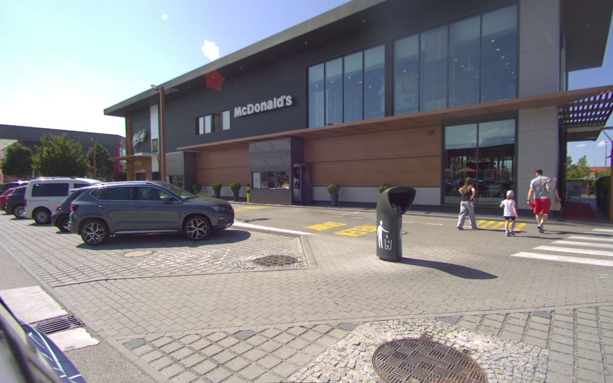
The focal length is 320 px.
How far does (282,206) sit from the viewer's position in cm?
1841

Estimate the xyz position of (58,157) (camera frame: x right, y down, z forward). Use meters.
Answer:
(-25.95, -3.45, 33.99)

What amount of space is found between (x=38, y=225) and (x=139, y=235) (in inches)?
298

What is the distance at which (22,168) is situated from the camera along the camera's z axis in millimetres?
53371

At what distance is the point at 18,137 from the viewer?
6045 cm

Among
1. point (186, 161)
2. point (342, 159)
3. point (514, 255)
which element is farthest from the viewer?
point (186, 161)

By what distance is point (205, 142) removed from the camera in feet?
83.4

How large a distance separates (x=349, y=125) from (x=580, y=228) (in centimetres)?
900

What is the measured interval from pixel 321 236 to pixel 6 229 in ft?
41.4

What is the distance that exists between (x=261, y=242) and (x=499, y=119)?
10331 mm

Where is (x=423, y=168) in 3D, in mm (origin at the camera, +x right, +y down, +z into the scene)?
(5407, -947, 14188)

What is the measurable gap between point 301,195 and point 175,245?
10883 millimetres

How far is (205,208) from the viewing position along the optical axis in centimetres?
848

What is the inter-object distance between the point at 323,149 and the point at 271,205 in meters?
4.47

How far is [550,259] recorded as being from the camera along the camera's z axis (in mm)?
5833

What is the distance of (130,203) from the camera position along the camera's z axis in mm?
8432

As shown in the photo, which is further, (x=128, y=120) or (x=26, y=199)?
(x=128, y=120)

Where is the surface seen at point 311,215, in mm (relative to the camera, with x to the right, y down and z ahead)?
(433, 1127, 14796)

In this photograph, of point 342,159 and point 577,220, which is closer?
point 577,220

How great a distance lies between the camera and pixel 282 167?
18344mm

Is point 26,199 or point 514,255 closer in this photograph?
point 514,255

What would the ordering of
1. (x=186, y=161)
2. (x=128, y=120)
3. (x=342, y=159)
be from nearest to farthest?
1. (x=342, y=159)
2. (x=186, y=161)
3. (x=128, y=120)

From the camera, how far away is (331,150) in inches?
685
